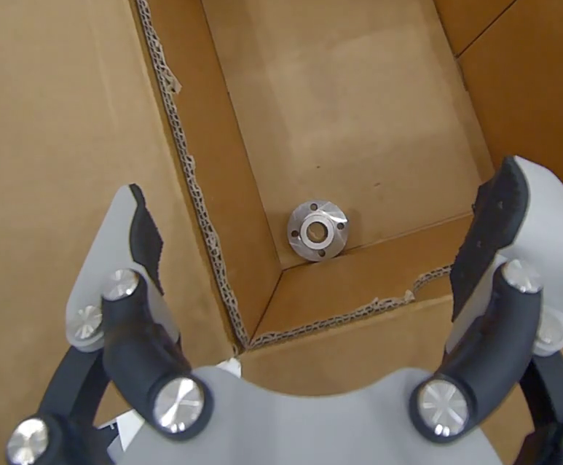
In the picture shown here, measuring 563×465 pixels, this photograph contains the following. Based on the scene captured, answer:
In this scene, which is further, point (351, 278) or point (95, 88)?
point (351, 278)

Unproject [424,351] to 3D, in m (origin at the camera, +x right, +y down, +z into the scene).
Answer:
(0.064, 0.054, 0.162)

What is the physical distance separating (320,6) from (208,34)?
11.0 cm

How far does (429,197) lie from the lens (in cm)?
30.9

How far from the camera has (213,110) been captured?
0.826ft

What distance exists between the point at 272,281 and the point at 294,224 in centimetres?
6.2

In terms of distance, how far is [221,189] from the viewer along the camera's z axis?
218 mm

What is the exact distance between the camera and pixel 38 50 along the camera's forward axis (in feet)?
0.51

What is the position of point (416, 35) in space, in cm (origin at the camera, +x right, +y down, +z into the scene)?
(12.5, -18.5, 28.9)

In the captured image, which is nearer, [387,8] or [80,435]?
[80,435]

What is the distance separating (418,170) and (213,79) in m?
0.20

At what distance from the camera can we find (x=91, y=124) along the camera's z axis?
6.40 inches

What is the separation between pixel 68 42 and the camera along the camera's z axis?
159 millimetres

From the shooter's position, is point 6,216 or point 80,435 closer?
point 80,435

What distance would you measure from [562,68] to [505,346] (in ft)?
0.65

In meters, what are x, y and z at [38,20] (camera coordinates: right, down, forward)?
(-0.115, -0.098, 0.154)

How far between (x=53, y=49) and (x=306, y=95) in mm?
206

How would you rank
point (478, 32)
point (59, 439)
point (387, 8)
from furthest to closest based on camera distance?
point (387, 8)
point (478, 32)
point (59, 439)

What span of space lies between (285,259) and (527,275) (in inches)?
10.48

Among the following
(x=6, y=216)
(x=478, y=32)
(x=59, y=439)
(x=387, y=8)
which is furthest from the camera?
(x=387, y=8)

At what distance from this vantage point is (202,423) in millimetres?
63

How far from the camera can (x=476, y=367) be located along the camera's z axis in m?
0.07

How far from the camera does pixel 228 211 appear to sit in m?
0.22
